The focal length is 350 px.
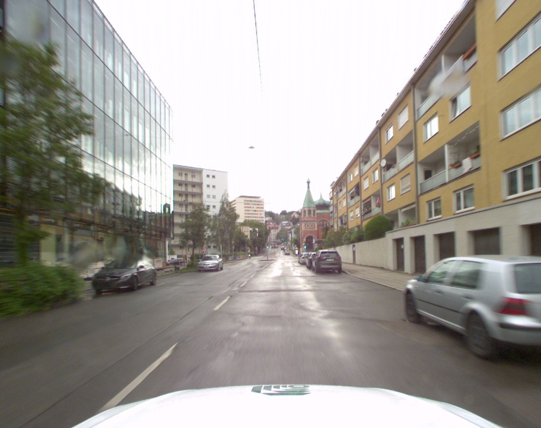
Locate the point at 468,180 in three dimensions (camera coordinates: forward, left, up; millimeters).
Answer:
(19953, -11150, 1821)

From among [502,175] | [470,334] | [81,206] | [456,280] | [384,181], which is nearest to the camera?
[470,334]

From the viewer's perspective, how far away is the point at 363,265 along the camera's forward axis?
98.2 ft

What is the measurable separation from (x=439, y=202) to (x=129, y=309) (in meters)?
23.9

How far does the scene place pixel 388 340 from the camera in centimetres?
605

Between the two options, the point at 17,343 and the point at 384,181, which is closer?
the point at 17,343

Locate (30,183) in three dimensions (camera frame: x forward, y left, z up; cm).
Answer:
(991, 653, 79)

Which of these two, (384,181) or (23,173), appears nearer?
(23,173)

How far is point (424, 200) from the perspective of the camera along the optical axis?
26.0 metres

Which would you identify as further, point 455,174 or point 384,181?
point 384,181

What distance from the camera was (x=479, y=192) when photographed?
18.9 metres

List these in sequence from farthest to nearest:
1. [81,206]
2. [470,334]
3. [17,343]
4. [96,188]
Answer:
[96,188] > [81,206] > [17,343] > [470,334]

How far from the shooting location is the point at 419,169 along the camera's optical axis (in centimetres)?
2713

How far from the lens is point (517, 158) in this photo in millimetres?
15669

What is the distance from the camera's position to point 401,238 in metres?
22.3

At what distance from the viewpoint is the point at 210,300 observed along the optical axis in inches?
449

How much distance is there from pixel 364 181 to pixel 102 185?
119 feet

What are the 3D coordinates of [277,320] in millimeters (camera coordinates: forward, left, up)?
(8062, -182, -2461)

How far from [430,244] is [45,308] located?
16261 mm

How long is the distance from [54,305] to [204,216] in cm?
2226

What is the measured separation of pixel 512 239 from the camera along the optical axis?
1123 cm

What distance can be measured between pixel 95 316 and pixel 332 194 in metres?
62.3

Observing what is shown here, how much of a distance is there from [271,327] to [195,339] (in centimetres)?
166
